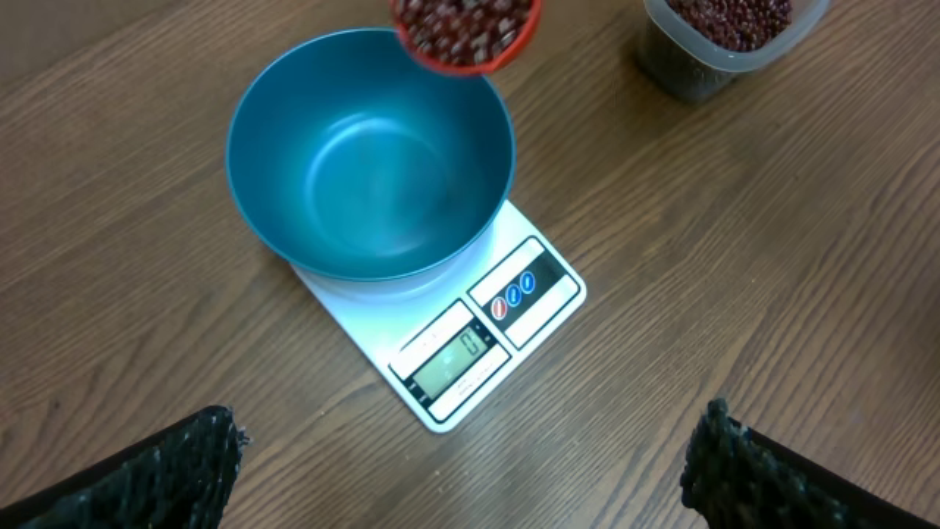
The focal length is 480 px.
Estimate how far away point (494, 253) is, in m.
0.347
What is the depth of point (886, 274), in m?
0.395
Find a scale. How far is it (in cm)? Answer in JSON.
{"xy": [445, 325], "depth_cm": 32.9}
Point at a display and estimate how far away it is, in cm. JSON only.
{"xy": [461, 351], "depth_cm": 32.7}
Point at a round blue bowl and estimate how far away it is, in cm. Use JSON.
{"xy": [370, 152], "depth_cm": 34.5}
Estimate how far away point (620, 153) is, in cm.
41.0
